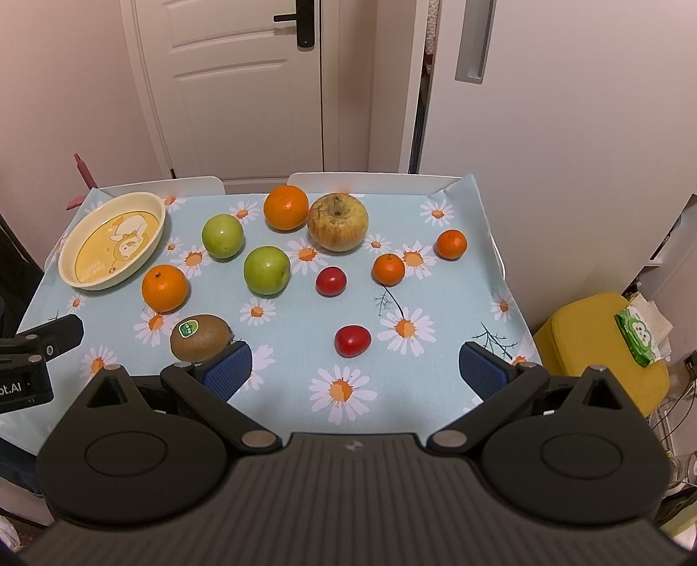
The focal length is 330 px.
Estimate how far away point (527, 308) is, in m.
0.898
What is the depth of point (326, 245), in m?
0.385
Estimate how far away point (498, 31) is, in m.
0.347
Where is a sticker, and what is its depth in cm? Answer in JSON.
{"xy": [190, 327], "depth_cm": 28.7}
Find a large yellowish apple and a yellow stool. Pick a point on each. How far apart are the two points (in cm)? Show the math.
Large yellowish apple: pixel (337, 219), depth ≈ 37.2 cm
Yellow stool: pixel (582, 335), depth ≈ 68.6 cm
Offset in the image plane ≈ 66.3 cm
Depth offset = 68.6 − 37.2 = 31.4 cm
Total distance = √(offset in the image plane² + depth offset²) = √(66.3² + 31.4²) = 73.4 cm
